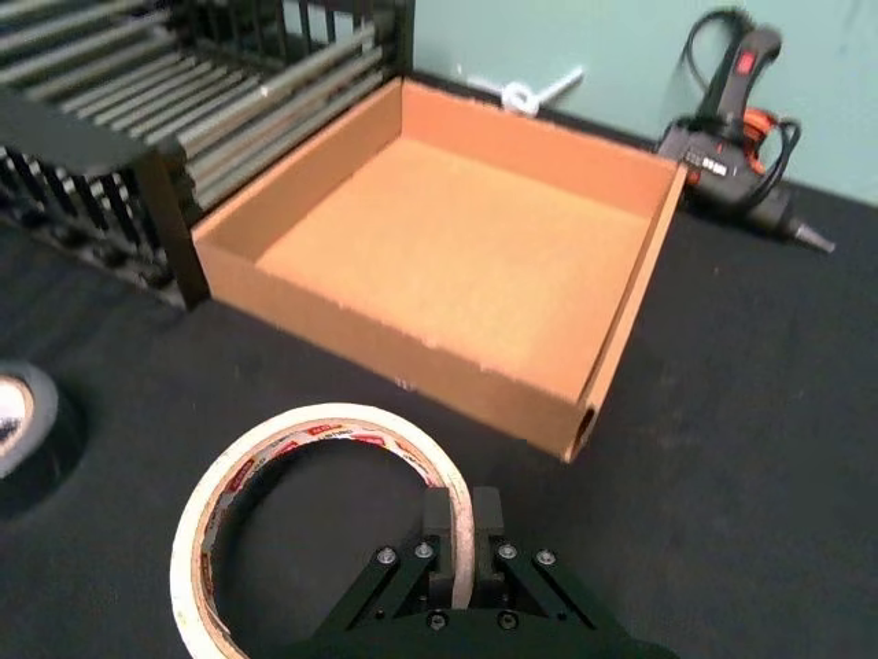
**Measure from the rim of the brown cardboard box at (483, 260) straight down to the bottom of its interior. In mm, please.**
37mm.

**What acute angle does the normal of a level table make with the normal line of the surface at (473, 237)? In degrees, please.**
1°.

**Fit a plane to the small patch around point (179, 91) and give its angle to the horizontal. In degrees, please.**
1°.

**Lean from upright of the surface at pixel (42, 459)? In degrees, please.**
1°.

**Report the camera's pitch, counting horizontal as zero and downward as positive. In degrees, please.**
48°.

